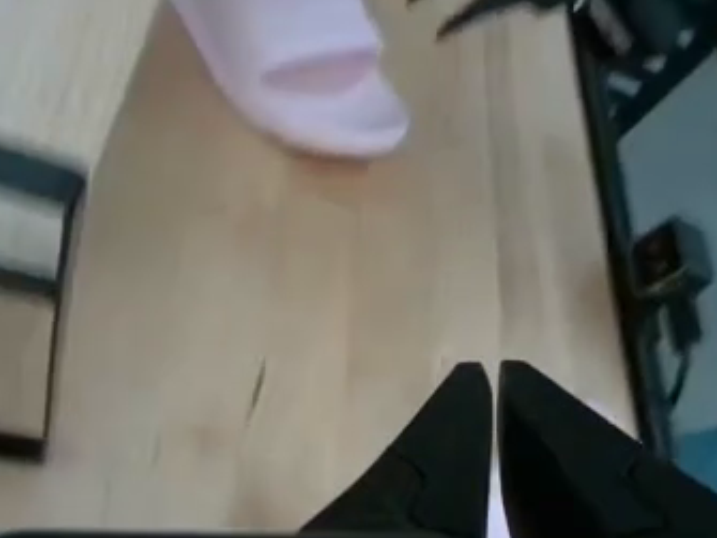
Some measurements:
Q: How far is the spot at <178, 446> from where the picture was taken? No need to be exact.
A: Estimated at 30 cm.
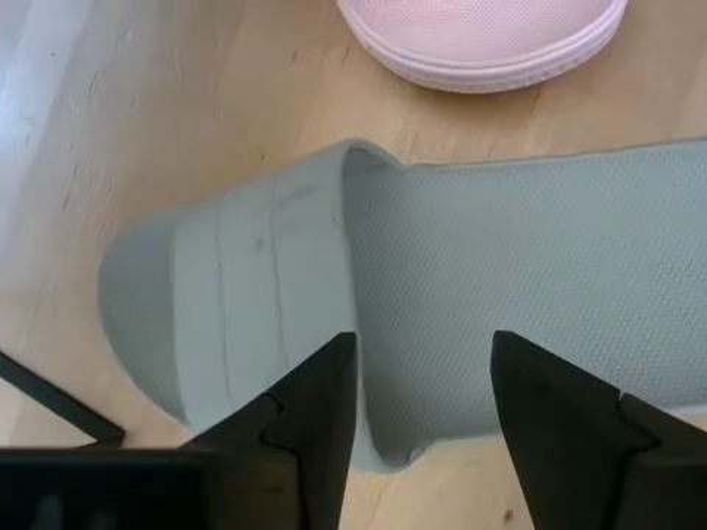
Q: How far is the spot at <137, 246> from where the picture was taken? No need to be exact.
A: Estimated at 20 cm.
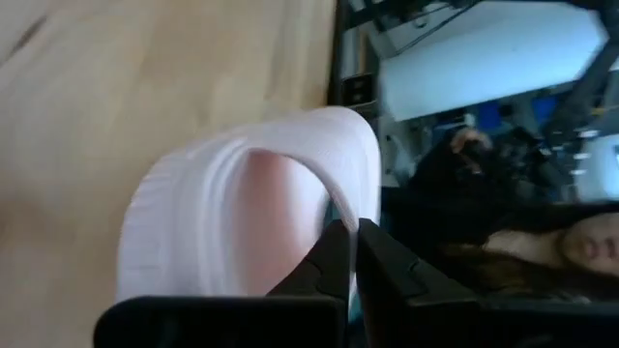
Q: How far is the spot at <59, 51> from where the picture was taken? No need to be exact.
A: Estimated at 14 cm.
